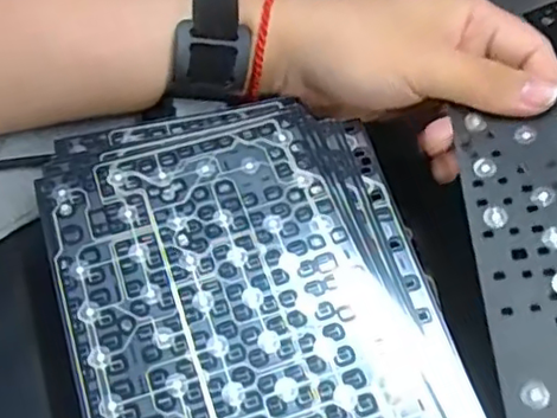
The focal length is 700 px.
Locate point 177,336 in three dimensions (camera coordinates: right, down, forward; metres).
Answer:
(-0.040, 0.049, 0.268)

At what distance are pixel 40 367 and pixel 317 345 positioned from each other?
135 millimetres

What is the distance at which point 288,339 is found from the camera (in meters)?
0.270

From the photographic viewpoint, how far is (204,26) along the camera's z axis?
31.9 cm

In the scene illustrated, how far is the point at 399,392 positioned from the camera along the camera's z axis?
0.845 ft

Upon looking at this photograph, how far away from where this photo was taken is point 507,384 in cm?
25.7

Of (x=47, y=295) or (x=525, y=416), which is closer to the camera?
(x=525, y=416)

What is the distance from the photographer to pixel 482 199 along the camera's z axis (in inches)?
11.65

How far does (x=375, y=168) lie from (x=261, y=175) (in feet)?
0.169

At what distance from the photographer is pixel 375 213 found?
303 millimetres

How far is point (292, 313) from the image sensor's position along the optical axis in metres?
0.275

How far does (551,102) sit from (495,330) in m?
0.103

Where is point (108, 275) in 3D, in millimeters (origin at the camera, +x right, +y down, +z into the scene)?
(-69, 27, 278)

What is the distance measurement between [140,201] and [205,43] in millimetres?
82

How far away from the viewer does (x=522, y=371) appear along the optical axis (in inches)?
10.16

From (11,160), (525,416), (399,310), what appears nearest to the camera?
(525,416)

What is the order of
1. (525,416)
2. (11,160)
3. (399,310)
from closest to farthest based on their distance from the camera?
(525,416) → (399,310) → (11,160)

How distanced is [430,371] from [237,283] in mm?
79

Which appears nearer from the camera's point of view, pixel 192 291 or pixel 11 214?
pixel 192 291

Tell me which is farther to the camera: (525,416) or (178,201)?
(178,201)

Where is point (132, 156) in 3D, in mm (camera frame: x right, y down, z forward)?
(-66, -24, 309)

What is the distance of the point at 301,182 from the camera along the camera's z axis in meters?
0.305

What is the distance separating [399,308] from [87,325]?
0.122 meters
